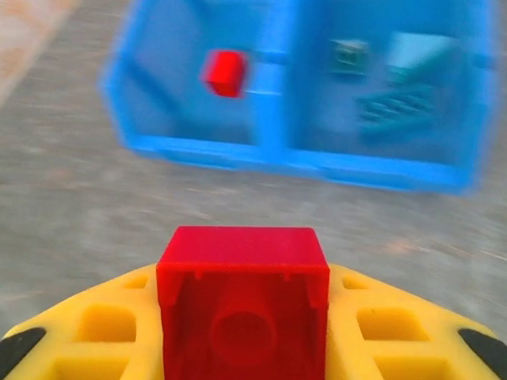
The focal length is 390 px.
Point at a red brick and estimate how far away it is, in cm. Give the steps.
Position in the image: (244, 302)
Opposite edges: (160, 303), (327, 303)
Apparent size = 327 - 160 = 167 px
True size ≈ 3.0 cm
Depth = focal length × true size / apparent size = 390 × 3.0 / 167 = 7.0 cm
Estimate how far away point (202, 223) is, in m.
0.384
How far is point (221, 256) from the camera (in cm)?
7.2
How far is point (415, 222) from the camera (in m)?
0.329
